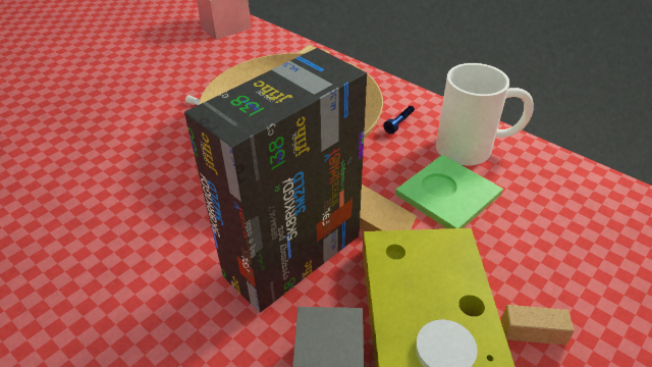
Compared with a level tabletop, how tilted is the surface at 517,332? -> 90 degrees
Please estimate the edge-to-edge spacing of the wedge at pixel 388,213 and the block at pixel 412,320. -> 0.7 centimetres
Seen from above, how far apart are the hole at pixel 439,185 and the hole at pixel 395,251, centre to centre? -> 12.8 centimetres
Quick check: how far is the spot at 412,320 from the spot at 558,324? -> 12.4 centimetres
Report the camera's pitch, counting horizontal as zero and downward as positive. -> 43 degrees
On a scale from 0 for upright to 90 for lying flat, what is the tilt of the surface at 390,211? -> 71 degrees
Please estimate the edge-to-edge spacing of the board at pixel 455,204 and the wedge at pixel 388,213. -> 0.8 centimetres
